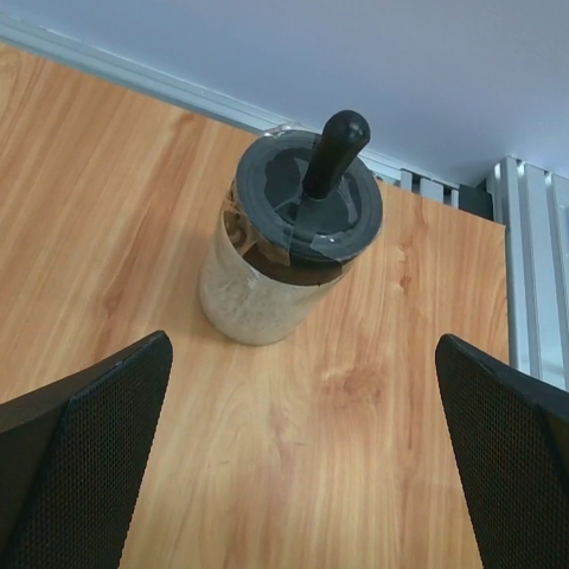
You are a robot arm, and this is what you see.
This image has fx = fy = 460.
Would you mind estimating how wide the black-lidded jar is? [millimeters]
57mm
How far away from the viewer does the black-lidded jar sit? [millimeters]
175mm
